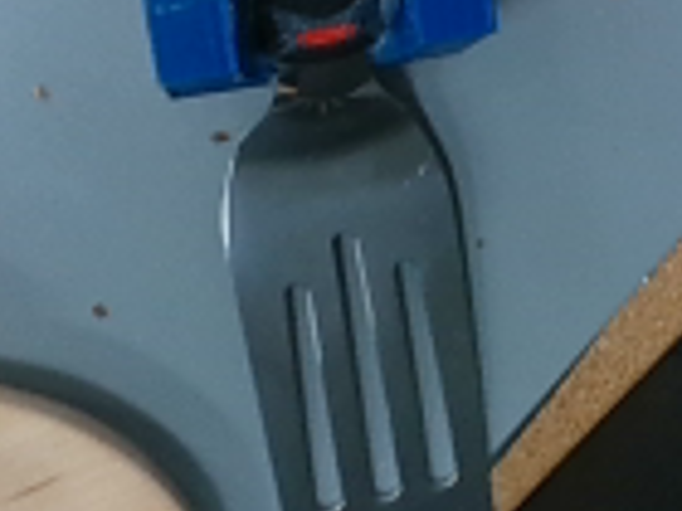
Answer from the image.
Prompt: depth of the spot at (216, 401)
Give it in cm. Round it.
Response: 28 centimeters.

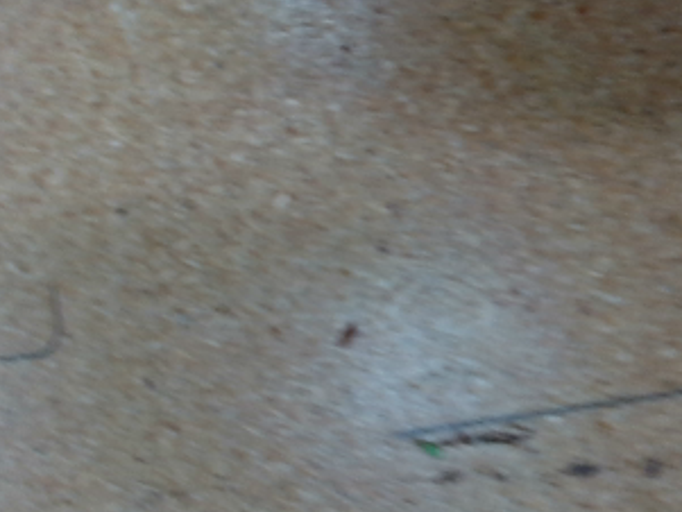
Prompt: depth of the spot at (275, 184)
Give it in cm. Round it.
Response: 14 centimeters.

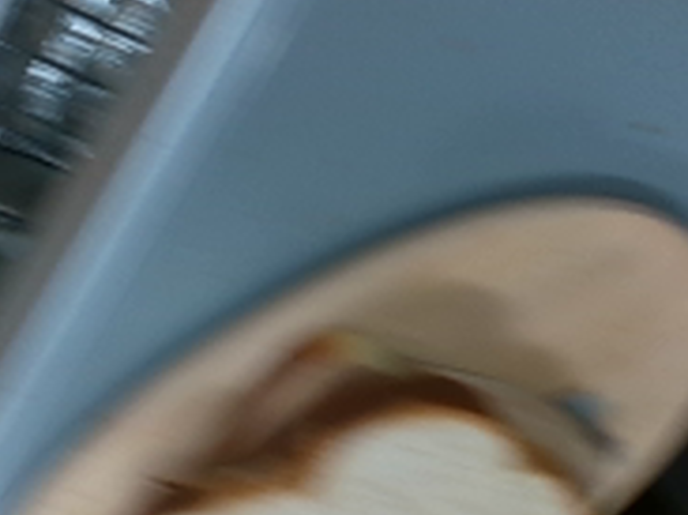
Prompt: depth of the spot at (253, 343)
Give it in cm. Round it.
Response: 26 centimeters.

